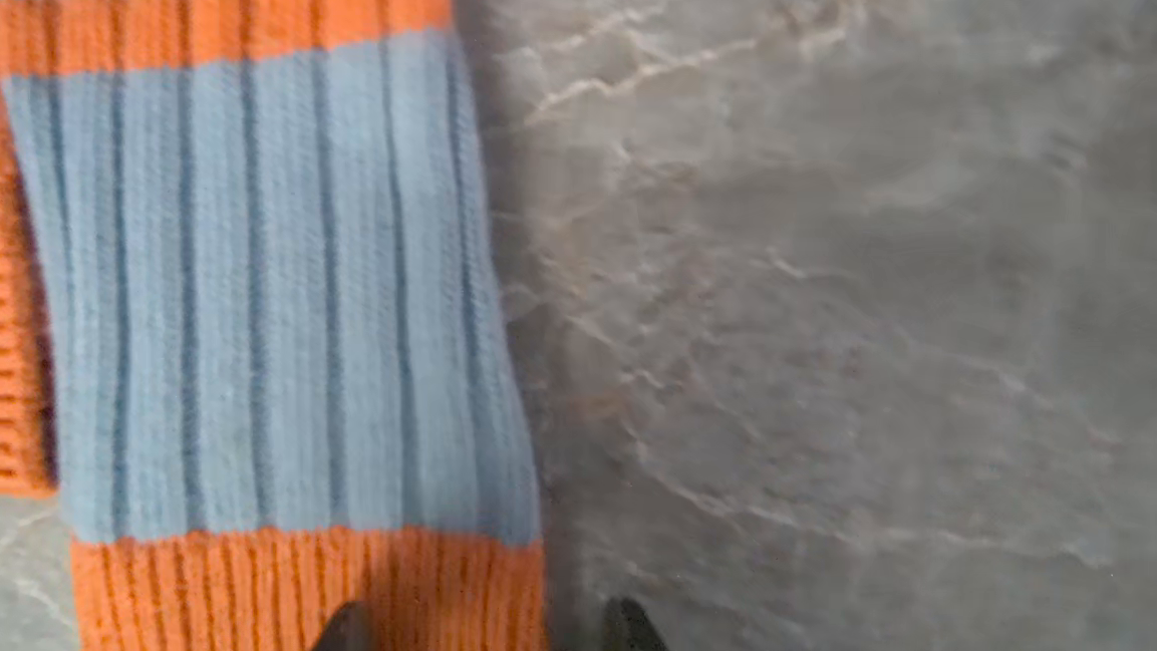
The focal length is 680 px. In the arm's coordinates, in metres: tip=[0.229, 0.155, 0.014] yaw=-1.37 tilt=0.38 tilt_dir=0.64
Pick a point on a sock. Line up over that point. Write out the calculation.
Sock: at (291, 436)
Spot straight below the gripper: (484, 648)
Offset right in the picture: about -0.026 m
Offset up in the picture: about 0.030 m
Picture right, in the arm's axes = (cos(yaw), sin(yaw)) = (cos(-1.37), sin(-1.37)) = (0.199, -0.980)
Picture up, in the arm's axes = (-sin(yaw), cos(yaw)) = (0.980, 0.199)
Move = offset right * picture right + offset up * picture up = -0.026 * (0.199, -0.980) + 0.030 * (0.980, 0.199) = (0.024, 0.031) m
Target = tip + move = (0.229, 0.155) + (0.024, 0.031) = (0.253, 0.186) m
Length of the move = sqrt(0.024^2 + 0.031^2) = 0.039 m
Lined up already (within 0.02 m)? 0.039 >= 0.02, so no
